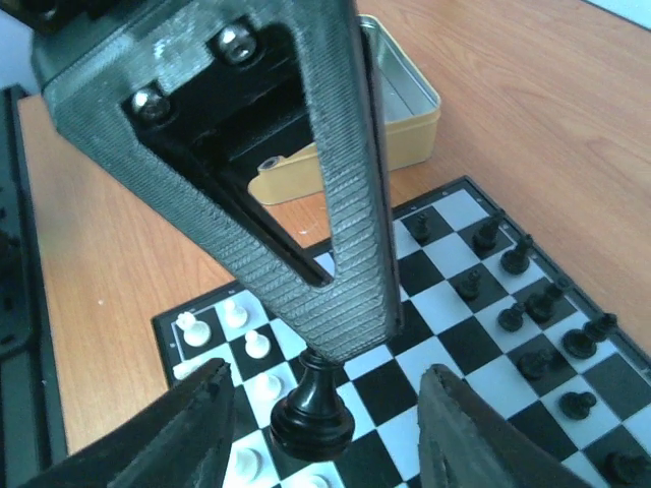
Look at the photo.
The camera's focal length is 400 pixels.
1. what's the forward distance to the board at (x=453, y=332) from the fingertips along the gripper's axis
(A) 506mm (B) 266mm (C) 140mm
(C)
2. Give the lateral move that would center the gripper on the board.
(A) 83mm to the right (B) 83mm to the left
(A)
3. Tell me the sideways offset of the black pawn at (x=312, y=424) relative to the end effector.
3mm to the left.
